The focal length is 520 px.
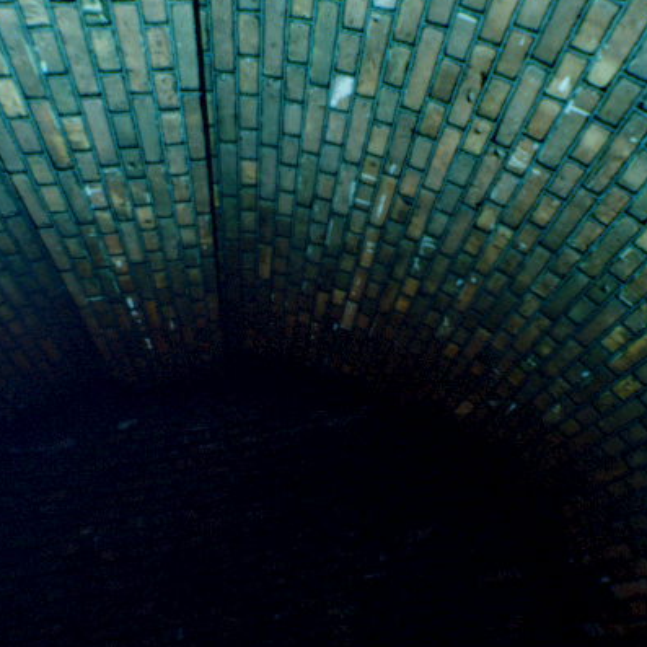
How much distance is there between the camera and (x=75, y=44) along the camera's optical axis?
186 centimetres

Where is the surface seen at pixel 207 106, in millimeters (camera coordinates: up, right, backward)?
(877, -486, -2286)

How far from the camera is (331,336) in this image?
3579 mm

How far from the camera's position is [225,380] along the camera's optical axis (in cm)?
400

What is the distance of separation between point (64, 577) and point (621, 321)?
3.40 meters

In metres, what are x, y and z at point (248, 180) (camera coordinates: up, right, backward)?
(0.67, -0.37, -2.60)

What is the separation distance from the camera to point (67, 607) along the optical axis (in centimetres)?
296

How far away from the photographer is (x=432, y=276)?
2786mm

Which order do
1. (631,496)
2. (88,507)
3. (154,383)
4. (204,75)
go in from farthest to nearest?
1. (154,383)
2. (88,507)
3. (631,496)
4. (204,75)

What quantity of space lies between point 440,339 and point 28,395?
278 centimetres

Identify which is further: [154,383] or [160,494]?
[154,383]

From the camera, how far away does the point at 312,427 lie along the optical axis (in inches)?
150

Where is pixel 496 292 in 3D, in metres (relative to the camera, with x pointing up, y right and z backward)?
(0.13, 0.84, -2.63)

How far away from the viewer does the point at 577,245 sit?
7.24 feet

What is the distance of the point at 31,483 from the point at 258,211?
7.82 ft

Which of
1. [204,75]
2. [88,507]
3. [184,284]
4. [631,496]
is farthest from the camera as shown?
[88,507]

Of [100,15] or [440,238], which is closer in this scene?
[100,15]

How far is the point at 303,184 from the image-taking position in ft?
8.53

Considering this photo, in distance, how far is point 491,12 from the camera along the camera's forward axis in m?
1.84

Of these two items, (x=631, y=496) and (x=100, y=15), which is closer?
(x=100, y=15)

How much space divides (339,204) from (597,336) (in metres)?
1.32

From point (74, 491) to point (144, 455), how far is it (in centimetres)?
51

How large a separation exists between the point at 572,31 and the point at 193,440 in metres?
3.13
